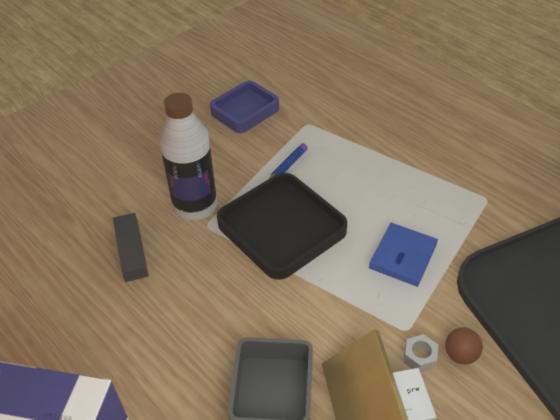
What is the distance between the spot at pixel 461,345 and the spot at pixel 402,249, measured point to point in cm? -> Approx. 15 cm.
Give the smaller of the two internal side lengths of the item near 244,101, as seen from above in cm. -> Approx. 6 cm.
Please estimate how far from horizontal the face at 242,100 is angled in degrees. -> Approx. 0 degrees.
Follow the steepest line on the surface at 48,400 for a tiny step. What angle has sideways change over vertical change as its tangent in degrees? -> Approx. 90 degrees.
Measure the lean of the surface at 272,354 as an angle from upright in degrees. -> Approx. 2 degrees.
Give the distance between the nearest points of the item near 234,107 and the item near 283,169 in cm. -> Approx. 8 cm.
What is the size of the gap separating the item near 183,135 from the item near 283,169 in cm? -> Approx. 6 cm.
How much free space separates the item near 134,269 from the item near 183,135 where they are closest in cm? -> Approx. 5 cm.
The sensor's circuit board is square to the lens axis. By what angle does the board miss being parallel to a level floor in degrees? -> Approx. 43 degrees.
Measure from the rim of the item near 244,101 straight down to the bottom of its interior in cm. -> Approx. 1 cm.
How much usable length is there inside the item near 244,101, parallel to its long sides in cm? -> Approx. 7 cm.
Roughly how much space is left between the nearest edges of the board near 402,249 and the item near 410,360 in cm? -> Approx. 7 cm.
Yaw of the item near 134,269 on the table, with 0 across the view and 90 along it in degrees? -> Approx. 73 degrees.
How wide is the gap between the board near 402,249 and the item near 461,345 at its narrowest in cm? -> Approx. 7 cm.
